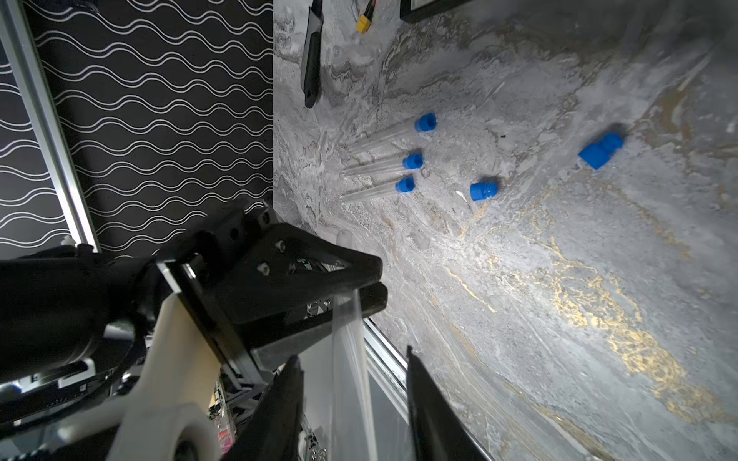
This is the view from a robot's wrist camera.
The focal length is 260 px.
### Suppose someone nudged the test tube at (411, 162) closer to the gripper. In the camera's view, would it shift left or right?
Left

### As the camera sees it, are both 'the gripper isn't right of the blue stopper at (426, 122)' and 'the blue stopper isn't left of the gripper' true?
Yes

